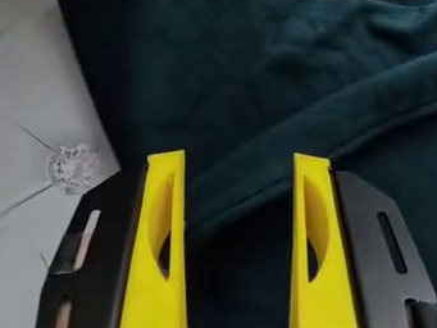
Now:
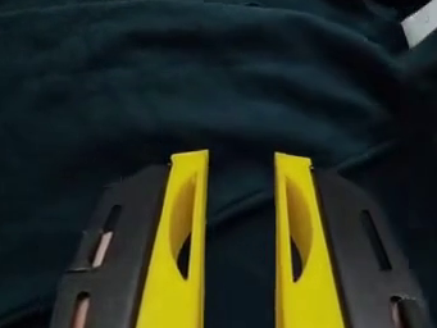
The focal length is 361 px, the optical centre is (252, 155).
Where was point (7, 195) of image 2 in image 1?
[347, 149]
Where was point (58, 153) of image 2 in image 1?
[389, 133]
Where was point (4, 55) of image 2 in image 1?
[355, 44]
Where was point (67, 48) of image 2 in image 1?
[399, 58]
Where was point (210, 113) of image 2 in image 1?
out of view
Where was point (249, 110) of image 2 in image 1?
out of view
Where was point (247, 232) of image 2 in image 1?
out of view
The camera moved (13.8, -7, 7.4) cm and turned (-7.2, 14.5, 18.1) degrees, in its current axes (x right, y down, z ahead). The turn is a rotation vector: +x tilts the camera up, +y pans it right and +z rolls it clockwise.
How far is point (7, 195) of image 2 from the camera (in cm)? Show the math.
In image 1: (347, 149)
Lens distortion: too large to triangulate
Depth by eye ~ 18.4 cm
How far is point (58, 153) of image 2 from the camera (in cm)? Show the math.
In image 1: (389, 133)
Lens distortion: too large to triangulate
Depth by eye ~ 20.0 cm
